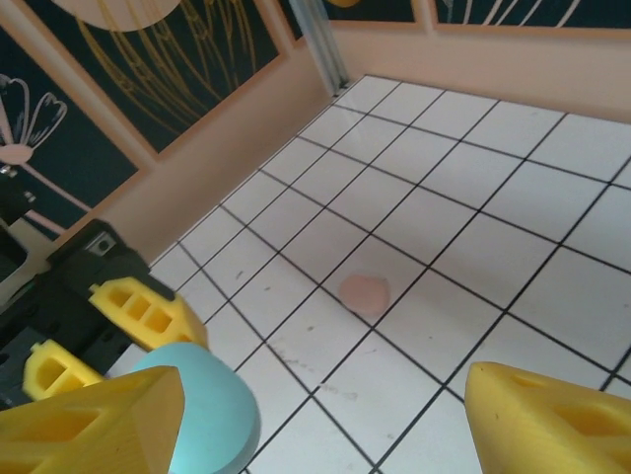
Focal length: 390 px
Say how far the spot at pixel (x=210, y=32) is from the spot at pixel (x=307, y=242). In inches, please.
About 16.3 inches.
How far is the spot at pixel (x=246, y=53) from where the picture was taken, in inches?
About 28.5 inches.
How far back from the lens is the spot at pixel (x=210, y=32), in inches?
About 26.4 inches.
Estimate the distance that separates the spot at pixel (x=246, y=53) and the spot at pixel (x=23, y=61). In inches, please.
About 13.8 inches.
